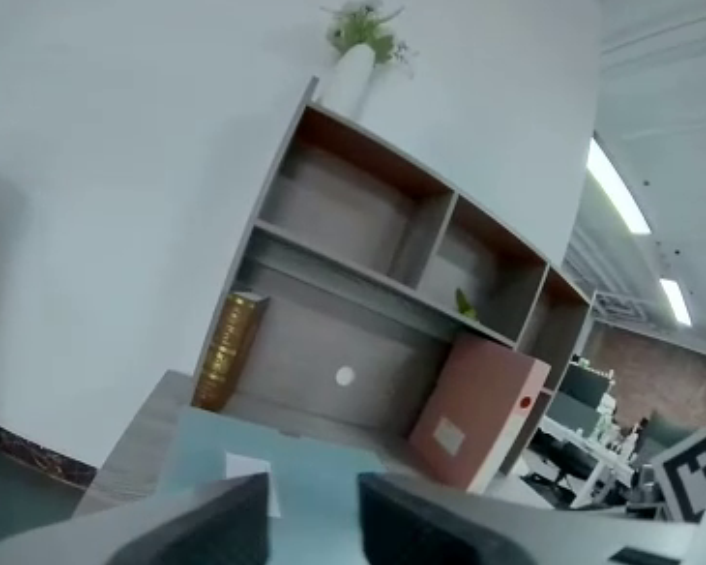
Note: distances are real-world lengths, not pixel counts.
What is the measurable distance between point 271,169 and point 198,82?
1.010 ft

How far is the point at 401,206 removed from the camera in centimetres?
64.4

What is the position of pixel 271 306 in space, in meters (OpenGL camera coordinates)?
(-0.163, -0.047, -0.567)

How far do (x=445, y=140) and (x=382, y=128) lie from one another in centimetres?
16.5

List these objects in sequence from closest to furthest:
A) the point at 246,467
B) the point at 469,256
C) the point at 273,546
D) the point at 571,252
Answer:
1. the point at 273,546
2. the point at 246,467
3. the point at 469,256
4. the point at 571,252

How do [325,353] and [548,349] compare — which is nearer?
[325,353]

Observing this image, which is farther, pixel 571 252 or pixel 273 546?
pixel 571 252

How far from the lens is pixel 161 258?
497 mm

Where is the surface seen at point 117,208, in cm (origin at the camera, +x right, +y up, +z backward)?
(-44.9, 16.3, -46.1)

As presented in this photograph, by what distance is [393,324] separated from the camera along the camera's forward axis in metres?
0.659

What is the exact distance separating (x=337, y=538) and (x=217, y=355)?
29.4 cm

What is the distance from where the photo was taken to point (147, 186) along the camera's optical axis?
1.572ft

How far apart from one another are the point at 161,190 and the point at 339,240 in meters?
0.368

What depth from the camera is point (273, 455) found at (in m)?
0.307

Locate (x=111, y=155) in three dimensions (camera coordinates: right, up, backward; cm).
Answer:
(-46.0, 27.1, -44.9)

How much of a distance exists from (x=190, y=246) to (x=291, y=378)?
1.128ft

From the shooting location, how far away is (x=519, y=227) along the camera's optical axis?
0.774 meters

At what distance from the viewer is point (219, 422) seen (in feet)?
1.049

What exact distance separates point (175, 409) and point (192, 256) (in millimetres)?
290

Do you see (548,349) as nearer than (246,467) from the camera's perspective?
No

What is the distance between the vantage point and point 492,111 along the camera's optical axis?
2.357ft

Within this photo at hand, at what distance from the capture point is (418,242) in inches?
22.76

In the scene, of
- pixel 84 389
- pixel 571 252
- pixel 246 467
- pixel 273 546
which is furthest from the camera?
pixel 571 252
